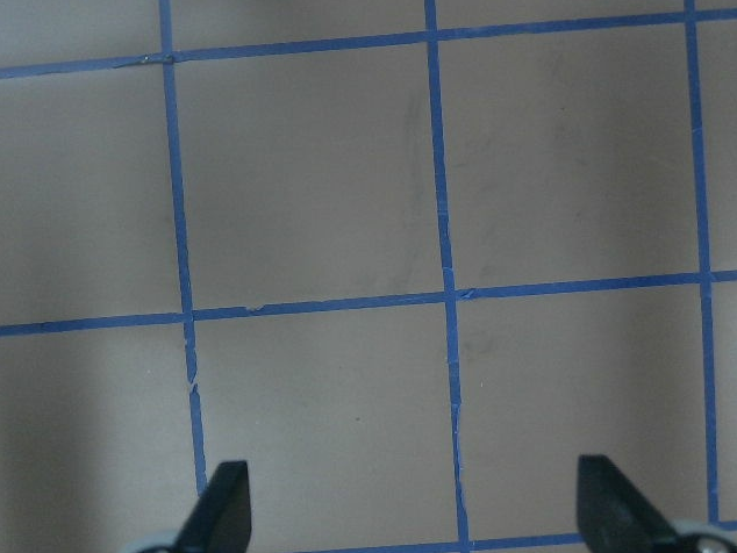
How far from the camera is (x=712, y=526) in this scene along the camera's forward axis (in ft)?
1.639

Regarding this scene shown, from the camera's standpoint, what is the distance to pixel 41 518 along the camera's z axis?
1.661 feet

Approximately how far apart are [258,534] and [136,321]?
0.754 feet

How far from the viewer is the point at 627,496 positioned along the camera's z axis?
12.1cm

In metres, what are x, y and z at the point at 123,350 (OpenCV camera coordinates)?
(-0.227, 0.068, 0.500)

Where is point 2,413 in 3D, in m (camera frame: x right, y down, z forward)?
(-0.342, 0.128, 0.503)

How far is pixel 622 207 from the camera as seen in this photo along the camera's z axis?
49.0 cm

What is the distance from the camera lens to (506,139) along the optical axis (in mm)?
489

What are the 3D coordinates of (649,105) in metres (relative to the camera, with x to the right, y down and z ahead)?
(0.253, -0.155, 0.486)

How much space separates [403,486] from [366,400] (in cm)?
8.8

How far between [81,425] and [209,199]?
0.243 metres

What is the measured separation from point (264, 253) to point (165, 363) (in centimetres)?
13.7

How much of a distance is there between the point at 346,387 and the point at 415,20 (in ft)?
1.114

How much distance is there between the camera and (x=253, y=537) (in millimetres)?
504

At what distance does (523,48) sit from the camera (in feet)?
1.592

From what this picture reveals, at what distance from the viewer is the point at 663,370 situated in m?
0.495

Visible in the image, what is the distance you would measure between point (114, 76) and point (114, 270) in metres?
0.177

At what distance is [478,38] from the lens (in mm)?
486
